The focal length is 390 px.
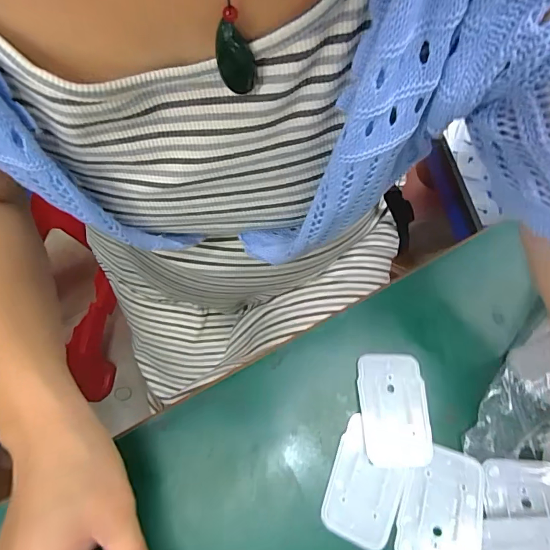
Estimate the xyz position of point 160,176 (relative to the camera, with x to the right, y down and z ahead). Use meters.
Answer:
(-0.064, -0.056, 0.216)

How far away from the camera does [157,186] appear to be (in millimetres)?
224

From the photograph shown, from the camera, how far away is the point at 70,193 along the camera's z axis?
206 mm

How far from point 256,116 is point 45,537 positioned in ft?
0.727

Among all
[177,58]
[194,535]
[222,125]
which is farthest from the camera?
[194,535]

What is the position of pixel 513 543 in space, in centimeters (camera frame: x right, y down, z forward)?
(13.8, 15.5, 24.0)

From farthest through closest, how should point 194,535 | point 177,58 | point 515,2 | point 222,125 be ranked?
point 194,535
point 222,125
point 177,58
point 515,2

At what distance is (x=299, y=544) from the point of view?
25.1 cm

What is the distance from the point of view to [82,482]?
20.6 cm

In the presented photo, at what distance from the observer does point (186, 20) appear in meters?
0.155

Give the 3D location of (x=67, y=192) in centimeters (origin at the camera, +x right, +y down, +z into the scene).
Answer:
(-11.1, -4.4, 20.5)

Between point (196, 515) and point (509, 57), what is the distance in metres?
0.292

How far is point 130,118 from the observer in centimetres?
18.3

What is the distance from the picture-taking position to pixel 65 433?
0.214 meters

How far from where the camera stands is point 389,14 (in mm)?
135

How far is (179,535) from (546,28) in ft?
1.025

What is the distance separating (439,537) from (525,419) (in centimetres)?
9.0

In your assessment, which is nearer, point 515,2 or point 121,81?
point 515,2

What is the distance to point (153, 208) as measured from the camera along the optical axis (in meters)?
0.247

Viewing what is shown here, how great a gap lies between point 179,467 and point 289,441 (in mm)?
74

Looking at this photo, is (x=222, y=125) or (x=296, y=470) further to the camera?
(x=296, y=470)

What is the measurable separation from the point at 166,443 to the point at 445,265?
25.6 centimetres

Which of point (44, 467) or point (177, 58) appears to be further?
point (44, 467)
